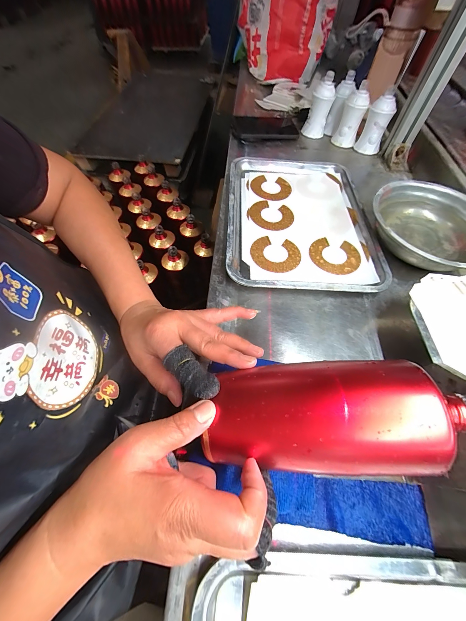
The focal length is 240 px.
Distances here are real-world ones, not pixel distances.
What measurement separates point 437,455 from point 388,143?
2.204 ft

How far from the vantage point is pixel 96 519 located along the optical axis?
0.14 meters

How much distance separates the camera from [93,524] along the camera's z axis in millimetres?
141

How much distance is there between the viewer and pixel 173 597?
195mm

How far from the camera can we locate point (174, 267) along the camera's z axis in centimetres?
64.2

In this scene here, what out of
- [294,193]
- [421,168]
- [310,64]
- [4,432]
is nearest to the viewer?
[4,432]

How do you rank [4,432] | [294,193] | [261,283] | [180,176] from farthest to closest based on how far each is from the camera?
[180,176], [294,193], [261,283], [4,432]

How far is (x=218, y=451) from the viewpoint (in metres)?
0.19

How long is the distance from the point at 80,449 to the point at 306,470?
174 millimetres

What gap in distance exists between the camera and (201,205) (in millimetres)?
1441

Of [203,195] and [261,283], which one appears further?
[203,195]

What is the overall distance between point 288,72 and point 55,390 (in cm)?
112.4

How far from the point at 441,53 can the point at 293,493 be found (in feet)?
2.37

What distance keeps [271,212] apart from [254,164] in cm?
14.7

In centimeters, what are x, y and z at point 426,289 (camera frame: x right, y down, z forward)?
(25.2, -2.7, 30.9)

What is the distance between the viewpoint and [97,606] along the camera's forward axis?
250mm

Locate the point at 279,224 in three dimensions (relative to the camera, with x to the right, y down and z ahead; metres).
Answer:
(0.087, -0.159, 0.437)

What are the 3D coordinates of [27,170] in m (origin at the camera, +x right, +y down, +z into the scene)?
(-0.214, -0.146, 0.245)

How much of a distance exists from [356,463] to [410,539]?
14.3 cm

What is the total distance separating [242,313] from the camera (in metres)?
0.27

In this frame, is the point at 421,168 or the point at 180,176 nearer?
the point at 421,168

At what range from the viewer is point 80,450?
0.18 metres

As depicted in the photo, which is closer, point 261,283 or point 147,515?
point 147,515
